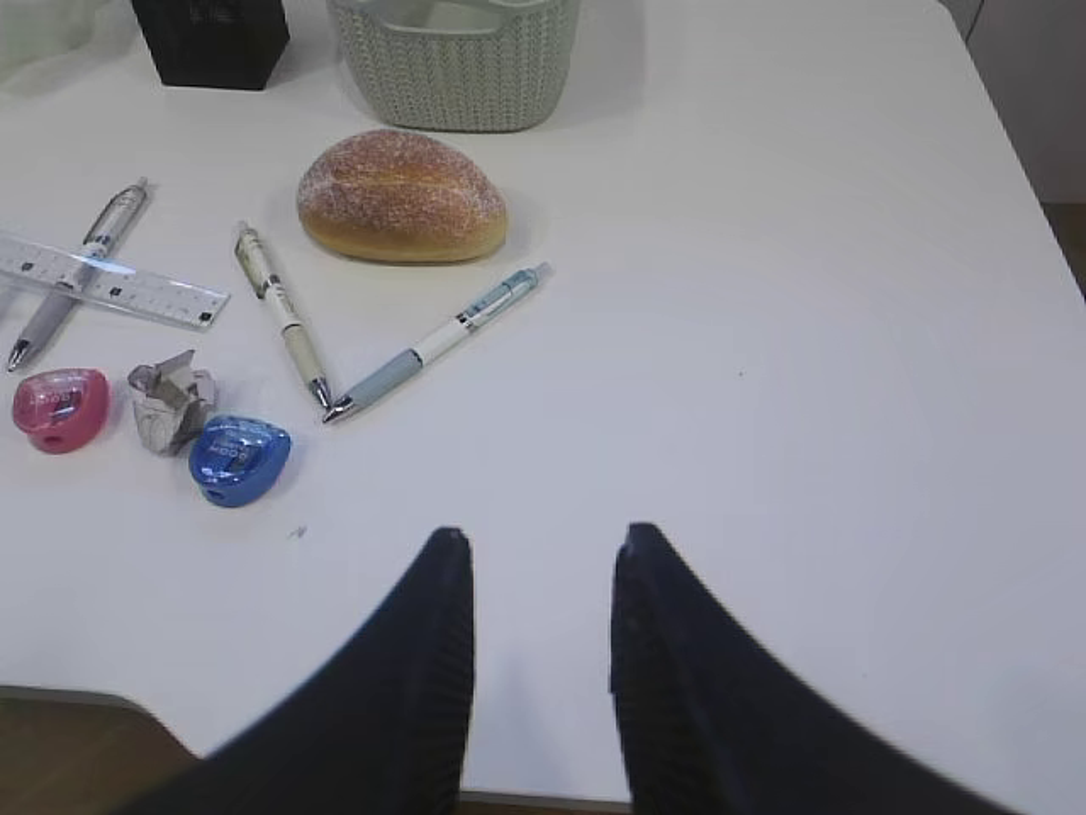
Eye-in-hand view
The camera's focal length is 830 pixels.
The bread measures 6.8 centimetres across.
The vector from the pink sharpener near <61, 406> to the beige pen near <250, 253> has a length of 12.6 centimetres.
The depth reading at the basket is 49.6 centimetres.
